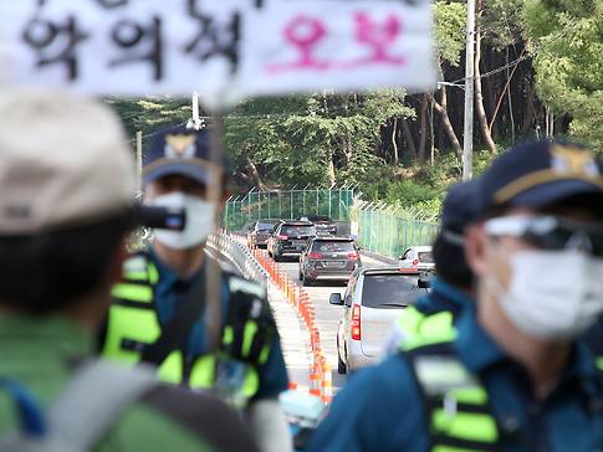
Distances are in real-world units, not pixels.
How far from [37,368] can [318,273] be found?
1756 inches

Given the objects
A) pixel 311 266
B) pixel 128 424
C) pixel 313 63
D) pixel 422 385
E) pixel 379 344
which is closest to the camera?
pixel 128 424

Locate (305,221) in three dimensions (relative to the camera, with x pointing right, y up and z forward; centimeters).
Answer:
(15, 18, 6232)

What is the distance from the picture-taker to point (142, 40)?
13.2 feet

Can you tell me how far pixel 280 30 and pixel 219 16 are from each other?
162 mm

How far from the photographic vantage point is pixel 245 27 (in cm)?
400

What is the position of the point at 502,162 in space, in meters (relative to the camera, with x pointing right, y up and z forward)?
(0.43, 0.14, 3.31)

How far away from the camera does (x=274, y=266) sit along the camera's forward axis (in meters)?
52.5

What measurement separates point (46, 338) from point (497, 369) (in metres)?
1.23

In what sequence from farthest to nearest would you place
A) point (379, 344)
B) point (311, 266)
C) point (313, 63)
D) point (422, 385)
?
1. point (311, 266)
2. point (379, 344)
3. point (313, 63)
4. point (422, 385)

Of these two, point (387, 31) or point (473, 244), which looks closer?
point (473, 244)

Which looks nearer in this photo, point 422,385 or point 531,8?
point 422,385

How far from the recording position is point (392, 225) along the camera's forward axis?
65108 mm

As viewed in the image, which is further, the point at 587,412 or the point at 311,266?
the point at 311,266

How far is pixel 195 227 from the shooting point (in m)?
5.06

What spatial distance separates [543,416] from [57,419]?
1.36 meters

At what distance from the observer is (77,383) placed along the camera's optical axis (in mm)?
2127

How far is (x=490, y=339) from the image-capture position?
3217mm

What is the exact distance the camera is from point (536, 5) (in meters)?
50.4

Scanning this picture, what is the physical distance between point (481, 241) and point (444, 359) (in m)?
0.29

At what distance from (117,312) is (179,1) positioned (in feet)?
3.91

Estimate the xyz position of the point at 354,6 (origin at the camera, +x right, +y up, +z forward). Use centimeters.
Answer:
(15, 60, 423)

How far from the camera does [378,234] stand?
6992cm
